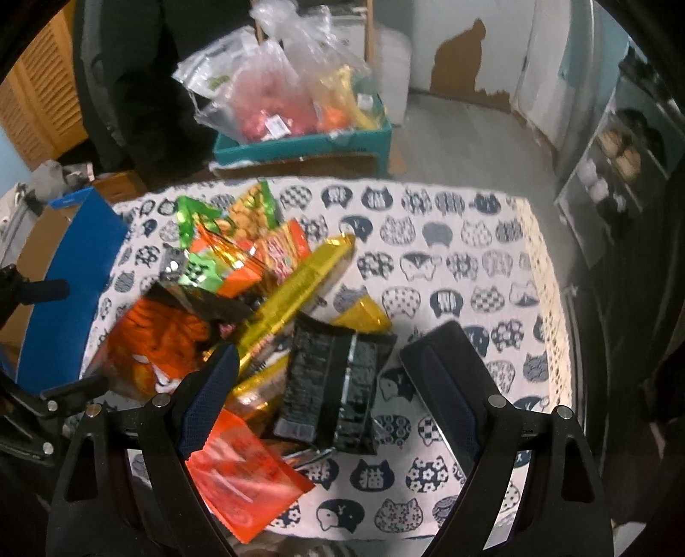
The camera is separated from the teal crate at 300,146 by 44.5 centimetres.
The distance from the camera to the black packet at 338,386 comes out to 18.5 centimetres.
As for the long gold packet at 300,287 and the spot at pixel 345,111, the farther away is the spot at pixel 345,111.
